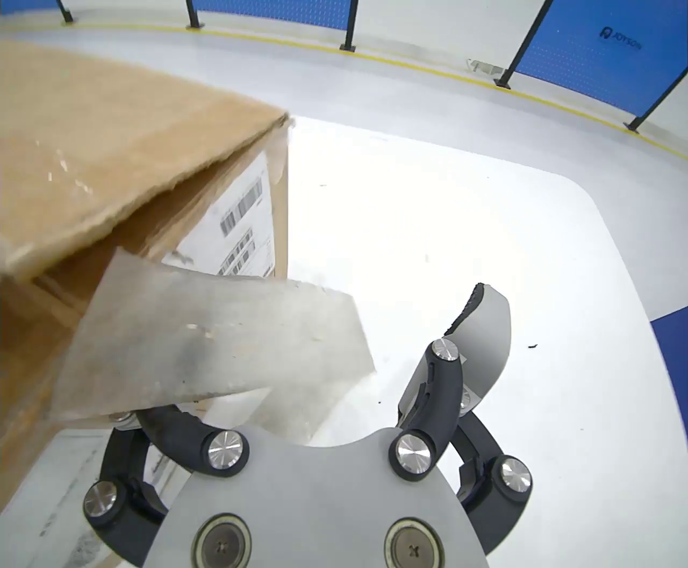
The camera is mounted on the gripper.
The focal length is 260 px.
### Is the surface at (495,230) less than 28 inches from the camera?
yes

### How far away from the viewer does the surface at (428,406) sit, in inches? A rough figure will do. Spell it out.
three inches

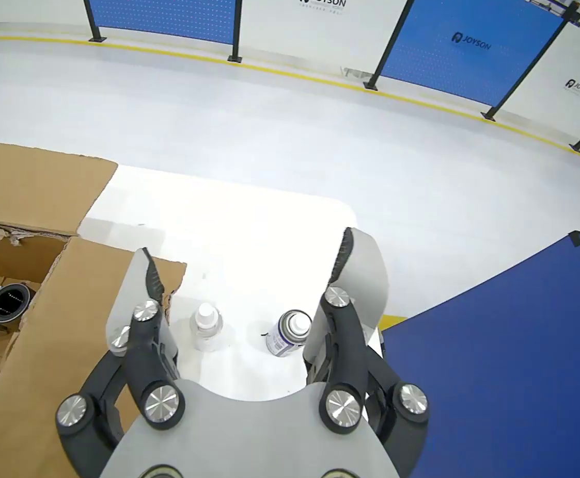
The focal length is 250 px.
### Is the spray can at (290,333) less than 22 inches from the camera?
yes

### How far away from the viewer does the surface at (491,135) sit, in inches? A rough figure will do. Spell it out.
one hundred five inches

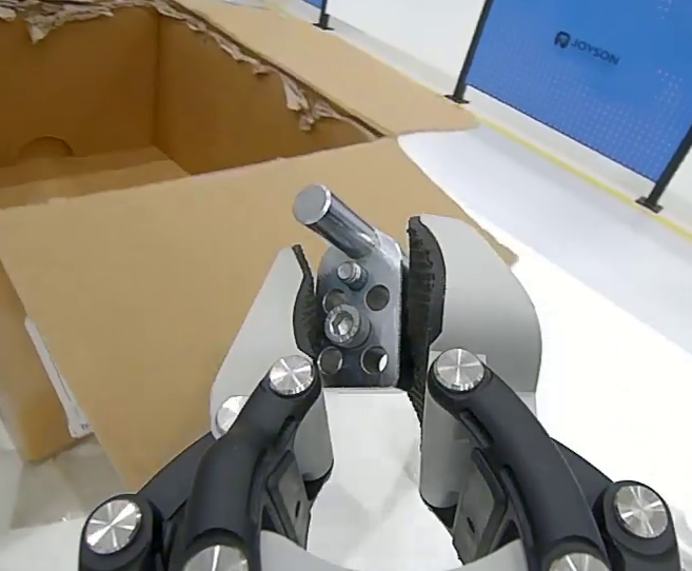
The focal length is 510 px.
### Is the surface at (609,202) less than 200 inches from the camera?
yes

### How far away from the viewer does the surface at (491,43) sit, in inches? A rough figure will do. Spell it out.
one hundred eighteen inches

